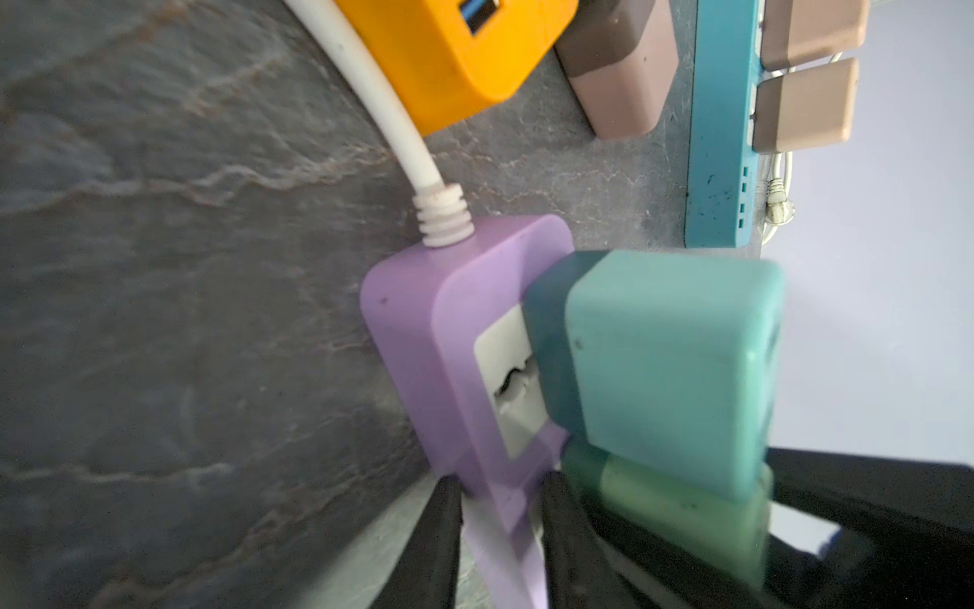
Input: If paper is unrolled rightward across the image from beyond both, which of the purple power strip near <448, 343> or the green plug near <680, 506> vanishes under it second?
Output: The green plug.
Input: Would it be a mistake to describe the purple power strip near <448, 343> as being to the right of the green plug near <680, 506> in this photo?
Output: Yes.
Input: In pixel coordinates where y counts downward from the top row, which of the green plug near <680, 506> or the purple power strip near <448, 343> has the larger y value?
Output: The green plug.
